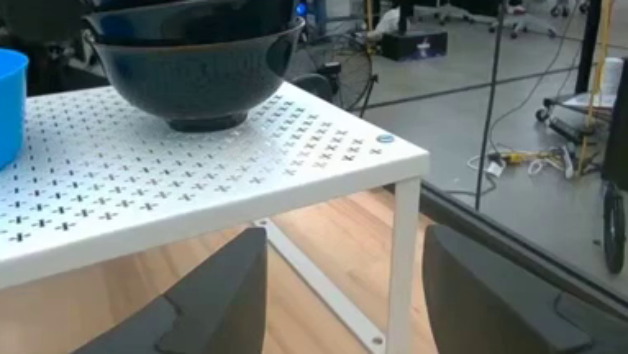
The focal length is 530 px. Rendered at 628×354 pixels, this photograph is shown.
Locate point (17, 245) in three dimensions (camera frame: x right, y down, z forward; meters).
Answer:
(-0.109, 0.025, 0.193)

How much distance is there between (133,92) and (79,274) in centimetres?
20.6

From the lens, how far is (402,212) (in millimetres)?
275

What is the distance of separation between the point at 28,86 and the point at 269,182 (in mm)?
325

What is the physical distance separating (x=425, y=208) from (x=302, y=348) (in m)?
0.200

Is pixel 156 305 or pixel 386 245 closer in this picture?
pixel 156 305

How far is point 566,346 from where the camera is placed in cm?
6.3

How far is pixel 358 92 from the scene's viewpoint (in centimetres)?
284.7

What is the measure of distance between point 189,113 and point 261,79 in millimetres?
42

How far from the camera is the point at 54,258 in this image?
7.60 inches

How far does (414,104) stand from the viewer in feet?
9.769

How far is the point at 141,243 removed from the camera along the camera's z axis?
0.680 feet

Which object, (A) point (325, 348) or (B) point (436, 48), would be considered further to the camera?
(B) point (436, 48)

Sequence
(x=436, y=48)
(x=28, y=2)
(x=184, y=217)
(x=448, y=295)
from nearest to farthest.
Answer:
(x=448, y=295), (x=184, y=217), (x=28, y=2), (x=436, y=48)

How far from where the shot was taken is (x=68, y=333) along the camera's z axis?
352 millimetres

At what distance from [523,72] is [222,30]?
352.3 cm

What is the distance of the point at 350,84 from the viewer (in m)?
2.931

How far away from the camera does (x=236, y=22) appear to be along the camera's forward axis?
248 millimetres

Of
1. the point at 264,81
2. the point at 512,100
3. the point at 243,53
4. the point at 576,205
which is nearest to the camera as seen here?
the point at 243,53

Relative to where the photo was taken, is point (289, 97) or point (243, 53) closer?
point (243, 53)

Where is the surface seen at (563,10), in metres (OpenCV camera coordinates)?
(2.089, -1.400, 4.444)

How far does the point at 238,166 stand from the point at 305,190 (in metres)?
0.038

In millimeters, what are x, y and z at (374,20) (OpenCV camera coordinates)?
(412, -1074, 3611)
